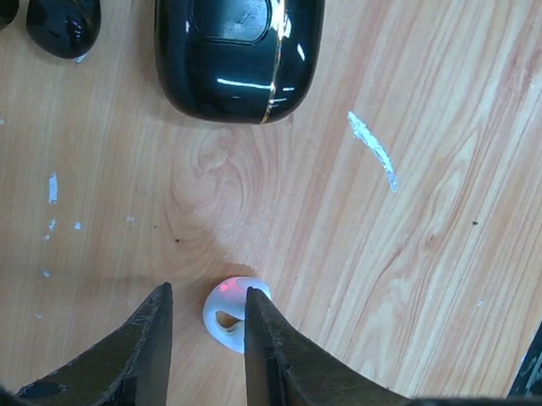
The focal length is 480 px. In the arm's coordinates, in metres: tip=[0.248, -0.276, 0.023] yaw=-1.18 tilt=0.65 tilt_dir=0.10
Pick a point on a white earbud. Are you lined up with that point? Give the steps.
White earbud: pixel (229, 308)
Going straight down, the gripper lands at: (199, 280)
Error right in the picture ≈ 0.009 m
Error up in the picture ≈ -0.008 m
Picture right, in the arm's axes = (cos(yaw), sin(yaw)) = (cos(-1.18), sin(-1.18)) = (0.381, -0.925)
Picture up, in the arm's axes = (-sin(yaw), cos(yaw)) = (0.925, 0.381)
Move = error right × picture right + error up × picture up = 0.009 × (0.381, -0.925) + (-0.008) × (0.925, 0.381) = (-0.004, -0.011) m
Target = tip + move = (0.248, -0.276) + (-0.004, -0.011) = (0.244, -0.287) m
Length of the move = √((-0.004)² + (-0.011)²) = 0.012 m
Lined up (within 0.02 m)? 0.012 < 0.02, so yes
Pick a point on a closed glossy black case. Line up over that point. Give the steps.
Closed glossy black case: pixel (238, 36)
Going straight down, the gripper lands at: (199, 280)
Error right in the picture ≈ 0.005 m
Error up in the picture ≈ 0.075 m
Picture right, in the arm's axes = (cos(yaw), sin(yaw)) = (cos(-1.18), sin(-1.18)) = (0.381, -0.925)
Picture up, in the arm's axes = (-sin(yaw), cos(yaw)) = (0.925, 0.381)
Move = error right × picture right + error up × picture up = 0.005 × (0.381, -0.925) + 0.075 × (0.925, 0.381) = (0.071, 0.024) m
Target = tip + move = (0.248, -0.276) + (0.071, 0.024) = (0.319, -0.252) m
Length of the move = √(0.071² + 0.024²) = 0.075 m
Already lined up (within 0.02 m)? 0.075 ≥ 0.02, so no
